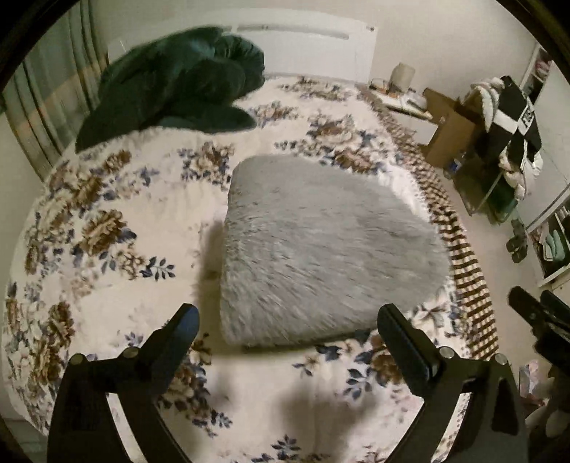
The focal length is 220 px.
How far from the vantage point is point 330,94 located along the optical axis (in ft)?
3.302

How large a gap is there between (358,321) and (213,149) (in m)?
0.662

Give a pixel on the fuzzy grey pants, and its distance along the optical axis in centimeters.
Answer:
(322, 255), 20.8 centimeters

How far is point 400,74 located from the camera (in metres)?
1.172

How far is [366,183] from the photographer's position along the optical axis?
1.005ft

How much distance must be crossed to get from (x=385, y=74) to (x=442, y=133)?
620 millimetres

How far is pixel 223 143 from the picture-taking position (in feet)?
2.229

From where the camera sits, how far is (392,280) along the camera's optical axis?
20.5 centimetres

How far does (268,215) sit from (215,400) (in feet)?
1.151

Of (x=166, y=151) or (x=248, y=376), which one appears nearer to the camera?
(x=248, y=376)

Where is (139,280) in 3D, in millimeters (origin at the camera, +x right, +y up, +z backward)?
(-324, -105, -409)

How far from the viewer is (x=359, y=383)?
13.51 inches

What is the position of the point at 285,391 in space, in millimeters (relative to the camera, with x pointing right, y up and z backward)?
(0, -292, -329)

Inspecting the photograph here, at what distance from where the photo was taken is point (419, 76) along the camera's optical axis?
47.01 inches

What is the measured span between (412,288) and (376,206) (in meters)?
0.118

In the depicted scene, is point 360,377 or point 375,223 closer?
point 375,223

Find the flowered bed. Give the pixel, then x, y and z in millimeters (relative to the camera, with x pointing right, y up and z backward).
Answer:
(114, 255), at (-419, -55, -426)

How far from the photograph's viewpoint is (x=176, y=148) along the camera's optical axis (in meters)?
0.643

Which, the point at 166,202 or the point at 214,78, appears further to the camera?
the point at 214,78
